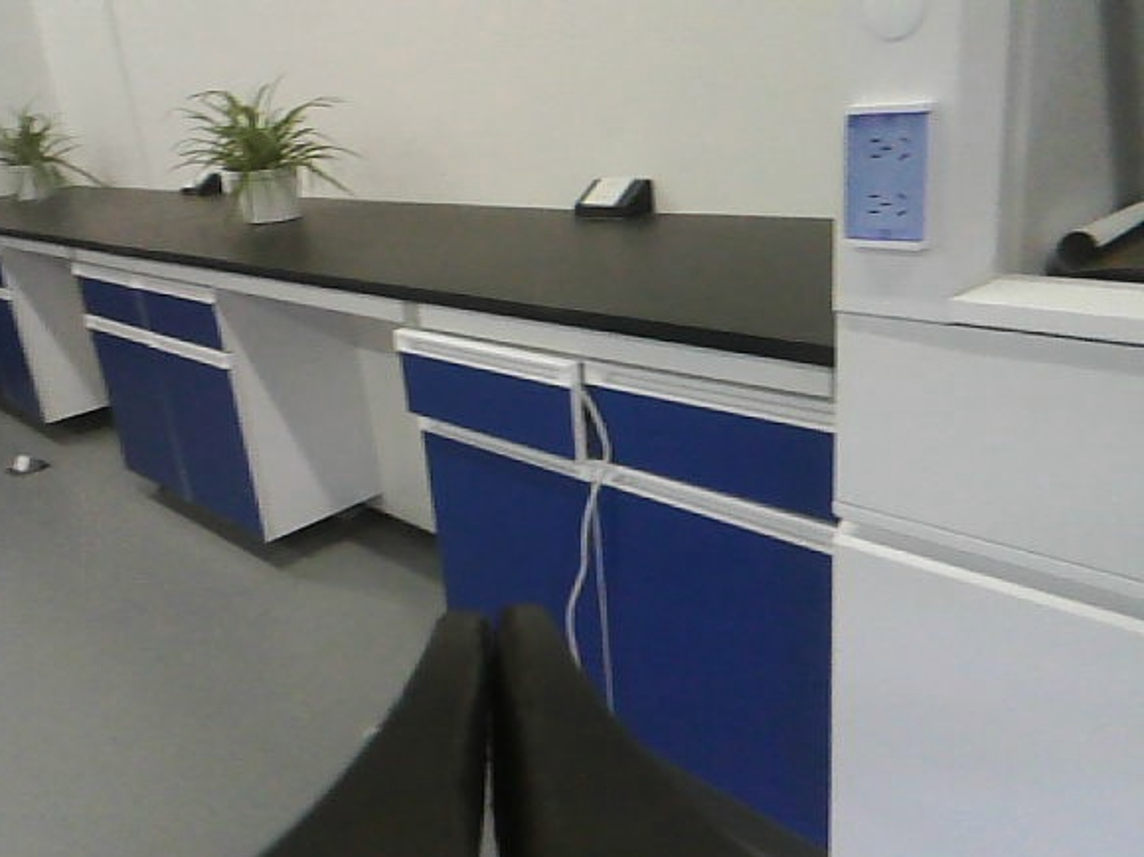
<question>Ranking the socket and the potted plant at (259, 143) by distance from the camera, which comes out farther?</question>
<answer>Of the socket and the potted plant at (259, 143), the camera is farther from the potted plant.</answer>
<question>Could you tell me how long the socket is in the real world?</question>
<answer>The longest visible dimension of the socket is 11 centimeters.</answer>
